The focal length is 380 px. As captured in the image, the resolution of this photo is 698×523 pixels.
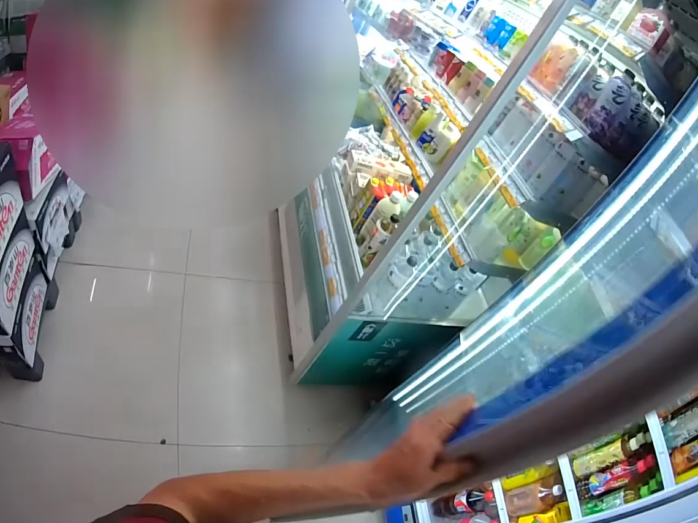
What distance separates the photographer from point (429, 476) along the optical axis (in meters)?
0.334

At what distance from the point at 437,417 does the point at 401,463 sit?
6.6 centimetres

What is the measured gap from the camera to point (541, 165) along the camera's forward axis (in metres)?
0.842

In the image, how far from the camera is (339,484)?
1.123 feet

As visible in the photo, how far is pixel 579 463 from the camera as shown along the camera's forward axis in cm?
72.5

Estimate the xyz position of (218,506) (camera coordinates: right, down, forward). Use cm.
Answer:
(-13.3, 25.2, 31.0)

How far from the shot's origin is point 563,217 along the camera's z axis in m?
0.933

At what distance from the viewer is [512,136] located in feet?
3.042

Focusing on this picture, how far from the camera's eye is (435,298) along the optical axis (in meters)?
1.139

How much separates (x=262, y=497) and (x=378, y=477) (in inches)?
4.91

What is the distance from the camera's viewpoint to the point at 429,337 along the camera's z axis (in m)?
1.270

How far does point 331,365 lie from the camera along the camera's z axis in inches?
49.92

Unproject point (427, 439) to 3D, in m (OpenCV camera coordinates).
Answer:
(0.084, 0.182, 0.351)

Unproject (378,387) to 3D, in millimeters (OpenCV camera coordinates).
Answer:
(124, 507, 1457)

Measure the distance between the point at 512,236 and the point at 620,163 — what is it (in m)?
0.378
